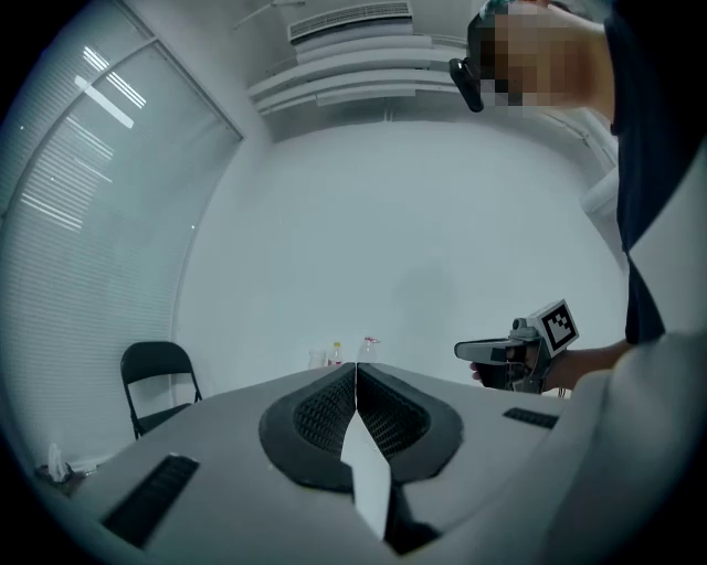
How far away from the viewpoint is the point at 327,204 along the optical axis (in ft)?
3.184

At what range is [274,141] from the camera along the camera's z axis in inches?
54.50

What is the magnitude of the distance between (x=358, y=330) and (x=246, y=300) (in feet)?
2.372

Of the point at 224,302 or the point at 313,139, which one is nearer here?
the point at 224,302

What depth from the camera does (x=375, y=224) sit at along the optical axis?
86.2 centimetres

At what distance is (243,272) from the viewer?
997mm

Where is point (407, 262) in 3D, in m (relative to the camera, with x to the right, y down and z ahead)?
(0.250, -0.094, 0.772)

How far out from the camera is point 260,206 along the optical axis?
1124 mm

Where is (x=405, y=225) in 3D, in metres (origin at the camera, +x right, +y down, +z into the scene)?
(0.265, -0.291, 0.819)

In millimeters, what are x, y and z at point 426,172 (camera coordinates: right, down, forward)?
(446, -675, 875)

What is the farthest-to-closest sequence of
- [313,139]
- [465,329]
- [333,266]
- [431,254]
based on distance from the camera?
[313,139], [333,266], [431,254], [465,329]

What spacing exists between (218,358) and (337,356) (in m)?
0.880

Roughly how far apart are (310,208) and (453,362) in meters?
1.142

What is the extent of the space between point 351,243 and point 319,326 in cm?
45.6

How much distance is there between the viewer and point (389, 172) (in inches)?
36.69

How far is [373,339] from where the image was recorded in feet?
2.321

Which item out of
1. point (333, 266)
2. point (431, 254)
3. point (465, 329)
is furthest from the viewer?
point (333, 266)

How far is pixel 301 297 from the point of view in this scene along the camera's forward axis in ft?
2.804

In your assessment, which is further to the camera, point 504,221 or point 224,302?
point 224,302

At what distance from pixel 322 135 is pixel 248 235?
112.1cm

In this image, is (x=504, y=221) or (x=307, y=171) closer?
(x=504, y=221)

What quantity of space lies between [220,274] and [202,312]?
31.1 centimetres

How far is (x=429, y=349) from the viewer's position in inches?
25.60
